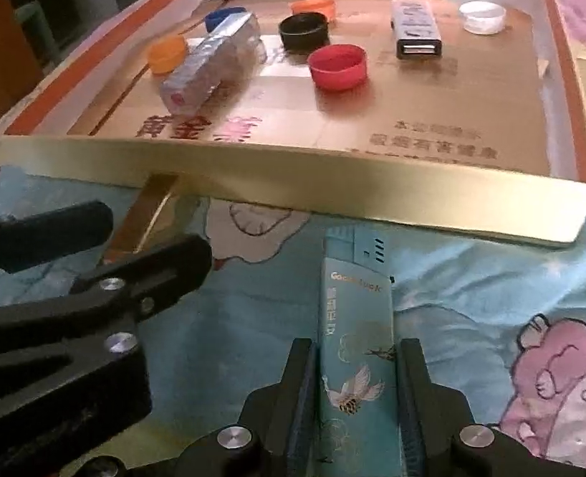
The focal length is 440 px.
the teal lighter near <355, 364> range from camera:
118 mm
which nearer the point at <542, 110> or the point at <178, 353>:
The point at <178, 353>
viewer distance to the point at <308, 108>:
214 mm
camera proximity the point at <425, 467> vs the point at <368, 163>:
The point at <425, 467>
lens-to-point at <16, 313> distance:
89 mm
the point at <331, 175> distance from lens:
152 mm
